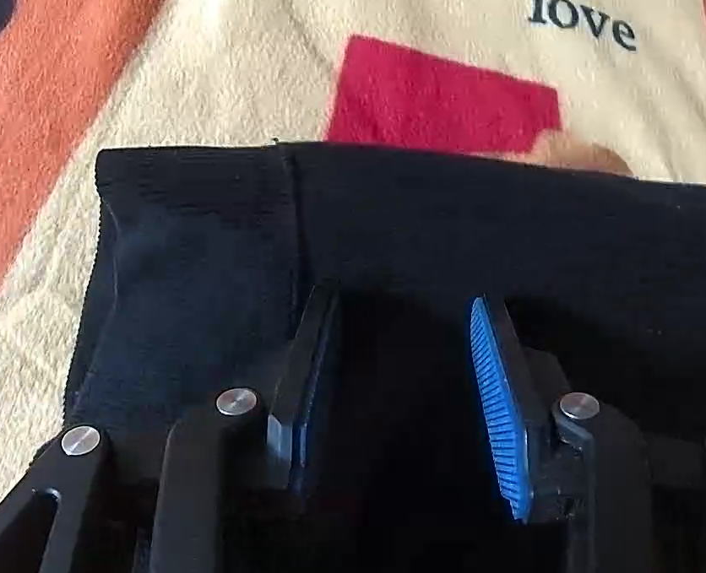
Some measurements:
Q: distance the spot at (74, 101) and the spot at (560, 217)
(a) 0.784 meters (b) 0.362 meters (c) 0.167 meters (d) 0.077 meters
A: c
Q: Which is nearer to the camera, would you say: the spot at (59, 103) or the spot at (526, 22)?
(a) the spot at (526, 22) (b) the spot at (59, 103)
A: b
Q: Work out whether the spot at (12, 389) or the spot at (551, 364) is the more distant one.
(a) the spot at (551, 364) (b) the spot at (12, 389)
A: b
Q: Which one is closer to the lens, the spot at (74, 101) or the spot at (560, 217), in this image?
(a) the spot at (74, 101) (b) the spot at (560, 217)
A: b
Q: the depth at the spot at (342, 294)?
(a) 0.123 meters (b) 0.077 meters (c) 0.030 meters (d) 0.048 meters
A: a
